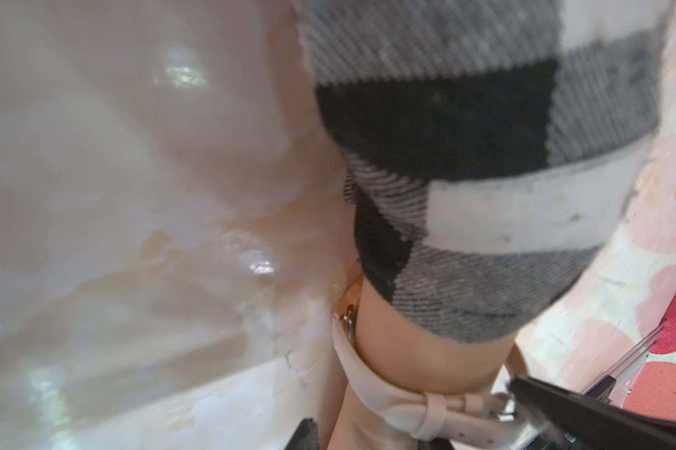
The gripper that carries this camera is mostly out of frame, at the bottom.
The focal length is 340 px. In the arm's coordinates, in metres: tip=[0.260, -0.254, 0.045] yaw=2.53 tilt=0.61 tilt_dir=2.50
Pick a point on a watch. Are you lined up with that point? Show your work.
Watch: pixel (390, 398)
Going straight down, the gripper lands at: (321, 360)
Gap right in the picture: about 0.002 m
Gap up in the picture: about 0.018 m, after correcting for the viewing angle (in raw pixels, the point is below the landing spot)
Picture right, in the arm's axes = (cos(yaw), sin(yaw)) = (cos(2.53), sin(2.53)) = (-0.819, 0.574)
Picture up, in the arm's axes = (-sin(yaw), cos(yaw)) = (-0.574, -0.819)
Move = gap right * picture right + gap up * picture up = 0.002 * (-0.819, 0.574) + 0.018 * (-0.574, -0.819) = (-0.012, -0.014) m
Target = tip + move = (0.260, -0.254) + (-0.012, -0.014) = (0.248, -0.268) m
Length of the move = sqrt((-0.012)^2 + (-0.014)^2) = 0.018 m
Lined up (within 0.02 m)? 0.018 < 0.02, so yes
